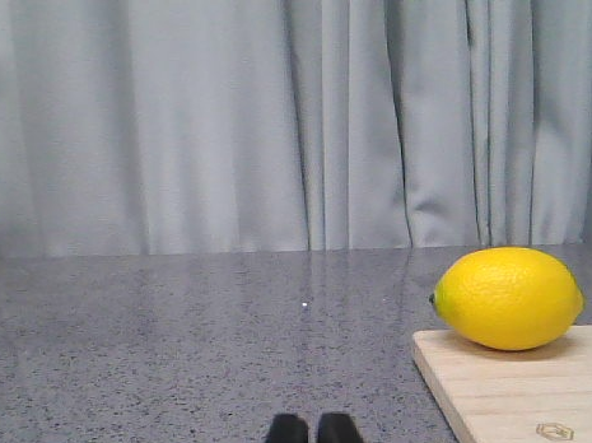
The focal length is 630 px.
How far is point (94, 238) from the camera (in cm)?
72.3
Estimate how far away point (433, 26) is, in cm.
67.9
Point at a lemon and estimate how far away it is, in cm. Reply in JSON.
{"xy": [511, 298], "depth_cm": 36.6}
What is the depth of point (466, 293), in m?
0.376
